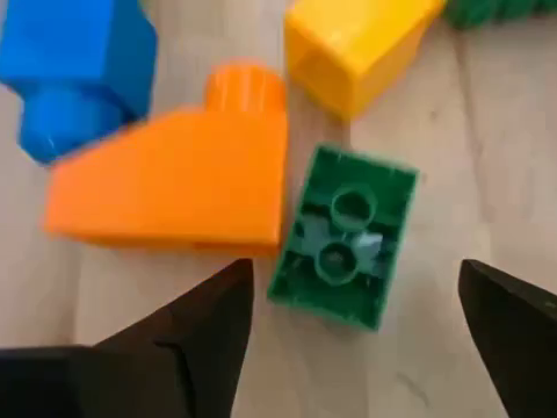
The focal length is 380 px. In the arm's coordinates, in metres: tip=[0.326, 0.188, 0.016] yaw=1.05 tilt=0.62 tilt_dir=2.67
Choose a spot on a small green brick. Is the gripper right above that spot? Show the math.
Small green brick: pixel (345, 236)
Spot straight below the gripper: (360, 274)
Error right in the image ≈ -0.005 m
Error up in the image ≈ 0.010 m
Image right, in the arm's axes = (cos(yaw), sin(yaw)) = (cos(1.05), sin(1.05)) = (0.498, 0.867)
Image up, in the arm's axes = (-sin(yaw), cos(yaw)) = (-0.867, 0.498)
Move = error right * image right + error up * image up = -0.005 * (0.498, 0.867) + 0.010 * (-0.867, 0.498) = (-0.011, 0.001) m
Goal = tip + move = (0.326, 0.188) + (-0.011, 0.001) = (0.315, 0.189) m
Length of the move = sqrt((-0.011)^2 + 0.001^2) = 0.011 m
Lined up (within 0.02 m)? 0.011 < 0.02, so yes
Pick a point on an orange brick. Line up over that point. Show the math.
Orange brick: pixel (178, 179)
Spot straight below the gripper: (360, 274)
Error right in the image ≈ -0.046 m
Error up in the image ≈ 0.022 m
Image right, in the arm's axes = (cos(yaw), sin(yaw)) = (cos(1.05), sin(1.05)) = (0.498, 0.867)
Image up, in the arm's axes = (-sin(yaw), cos(yaw)) = (-0.867, 0.498)
Move = error right * image right + error up * image up = -0.046 * (0.498, 0.867) + 0.022 * (-0.867, 0.498) = (-0.042, -0.029) m
Goal = tip + move = (0.326, 0.188) + (-0.042, -0.029) = (0.284, 0.159) m
Length of the move = sqrt((-0.042)^2 + (-0.029)^2) = 0.051 m
Lined up before the move (within 0.02 m)? 0.051 >= 0.02, so no
